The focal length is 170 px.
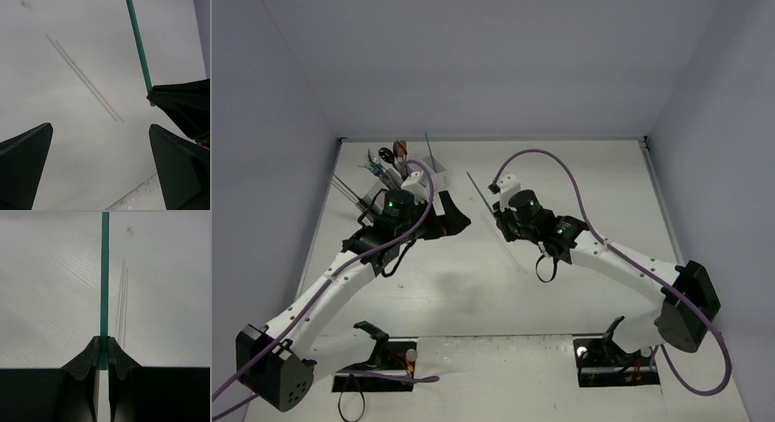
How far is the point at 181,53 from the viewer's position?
22.43 inches

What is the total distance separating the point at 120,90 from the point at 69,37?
16.3 cm

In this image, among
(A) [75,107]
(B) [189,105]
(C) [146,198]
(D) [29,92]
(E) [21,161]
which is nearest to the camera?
(E) [21,161]

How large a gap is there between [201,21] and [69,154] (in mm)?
709

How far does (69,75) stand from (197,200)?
1.012 ft

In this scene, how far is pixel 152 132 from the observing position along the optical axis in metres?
0.138

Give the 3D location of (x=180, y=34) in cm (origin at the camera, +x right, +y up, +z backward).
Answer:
(25.5, 23.7, -57.4)

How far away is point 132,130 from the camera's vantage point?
1.399 ft

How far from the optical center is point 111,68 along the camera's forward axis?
40.2 cm

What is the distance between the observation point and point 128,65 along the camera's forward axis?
0.432 meters

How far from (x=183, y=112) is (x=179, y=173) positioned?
4.88 inches

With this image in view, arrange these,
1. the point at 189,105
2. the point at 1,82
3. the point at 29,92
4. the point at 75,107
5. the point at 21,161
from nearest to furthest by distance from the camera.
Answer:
1. the point at 21,161
2. the point at 189,105
3. the point at 1,82
4. the point at 29,92
5. the point at 75,107

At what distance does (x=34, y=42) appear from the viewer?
0.308m

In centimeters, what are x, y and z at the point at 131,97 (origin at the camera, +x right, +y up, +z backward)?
(6.7, 1.8, -43.3)

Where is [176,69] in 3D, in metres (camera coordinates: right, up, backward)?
(0.231, 0.115, -0.549)

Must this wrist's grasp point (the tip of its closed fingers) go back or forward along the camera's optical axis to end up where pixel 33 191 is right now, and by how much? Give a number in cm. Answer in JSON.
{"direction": "back", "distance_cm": 3.5}

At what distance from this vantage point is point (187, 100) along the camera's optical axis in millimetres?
186

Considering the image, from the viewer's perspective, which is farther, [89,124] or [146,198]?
[146,198]

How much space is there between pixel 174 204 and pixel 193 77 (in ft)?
1.978

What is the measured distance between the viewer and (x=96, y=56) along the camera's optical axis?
0.379 meters

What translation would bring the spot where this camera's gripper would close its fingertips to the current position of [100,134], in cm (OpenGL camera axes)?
(-0.6, -4.5, -22.6)

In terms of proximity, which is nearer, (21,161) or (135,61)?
(21,161)

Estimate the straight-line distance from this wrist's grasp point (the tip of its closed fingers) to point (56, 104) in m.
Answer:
0.197

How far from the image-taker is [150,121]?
467mm

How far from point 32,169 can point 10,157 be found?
30 millimetres

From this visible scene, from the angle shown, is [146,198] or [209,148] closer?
[209,148]

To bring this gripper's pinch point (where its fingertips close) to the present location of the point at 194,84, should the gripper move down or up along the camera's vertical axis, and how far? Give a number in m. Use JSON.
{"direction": "up", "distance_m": 0.043}
